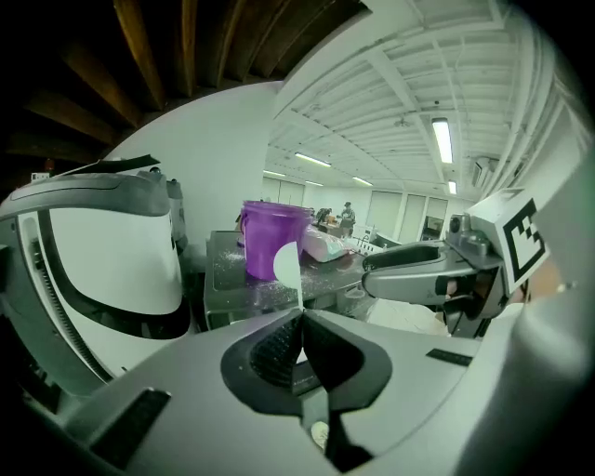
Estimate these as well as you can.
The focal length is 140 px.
Measured point to point, the thin white scoop near [285, 266] and the surface at [244, 174] are 1.71 metres apart.
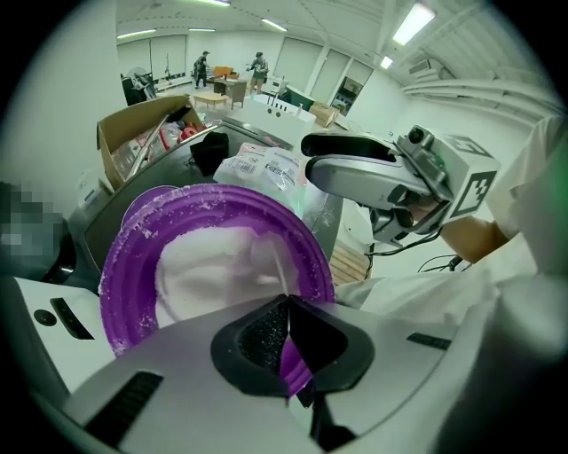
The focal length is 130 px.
Measured point to point, the surface at [337, 172] and the surface at [252, 171] are 0.18 metres apart.
